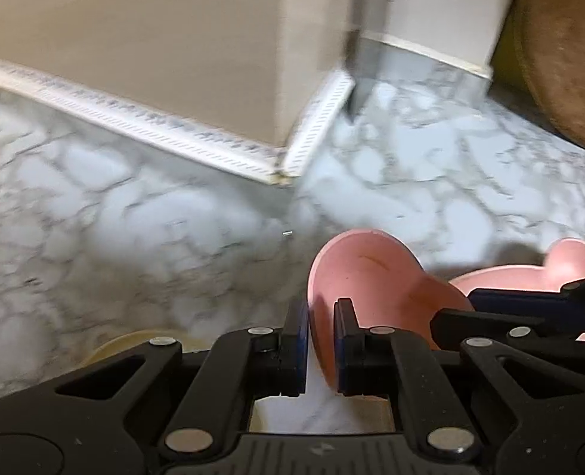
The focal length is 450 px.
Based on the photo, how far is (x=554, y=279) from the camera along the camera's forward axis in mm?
313

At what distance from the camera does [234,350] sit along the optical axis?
10.0 cm

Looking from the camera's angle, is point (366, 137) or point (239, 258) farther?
point (366, 137)

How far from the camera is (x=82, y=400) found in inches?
2.78

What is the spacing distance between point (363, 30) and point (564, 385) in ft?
1.266

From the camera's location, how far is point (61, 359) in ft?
1.026

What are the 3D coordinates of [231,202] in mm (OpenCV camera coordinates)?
(-54, -30, 395)

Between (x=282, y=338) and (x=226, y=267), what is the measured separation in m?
0.258

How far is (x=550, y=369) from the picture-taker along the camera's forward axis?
0.081m

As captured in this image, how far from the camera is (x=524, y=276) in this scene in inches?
12.10

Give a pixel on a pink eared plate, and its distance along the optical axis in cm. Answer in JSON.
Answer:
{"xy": [374, 288], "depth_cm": 18.2}

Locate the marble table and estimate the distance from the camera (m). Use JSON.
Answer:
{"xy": [146, 222], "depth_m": 0.388}

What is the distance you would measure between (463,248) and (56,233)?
1.232 ft

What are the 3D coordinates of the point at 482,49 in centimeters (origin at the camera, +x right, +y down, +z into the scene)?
(21.1, -20.8, 43.5)

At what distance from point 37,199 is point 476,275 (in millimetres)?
404

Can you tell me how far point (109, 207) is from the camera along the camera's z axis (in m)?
0.394

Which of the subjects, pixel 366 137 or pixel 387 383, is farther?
pixel 366 137

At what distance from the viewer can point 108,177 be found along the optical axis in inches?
16.28

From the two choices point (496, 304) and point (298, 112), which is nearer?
point (496, 304)
